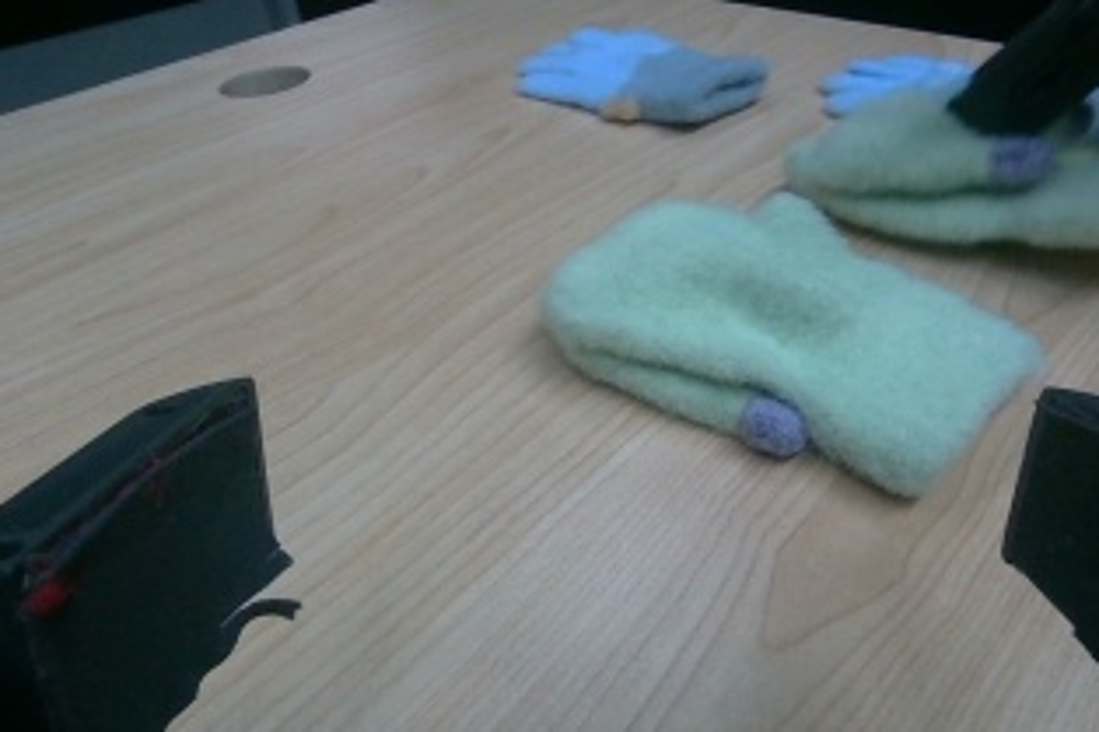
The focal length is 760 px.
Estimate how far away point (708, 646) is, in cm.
14.3
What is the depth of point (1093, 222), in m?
0.22
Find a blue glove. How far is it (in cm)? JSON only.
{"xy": [631, 75], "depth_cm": 35.1}
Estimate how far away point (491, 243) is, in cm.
26.5
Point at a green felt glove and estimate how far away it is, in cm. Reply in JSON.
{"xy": [719, 309], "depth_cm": 19.0}
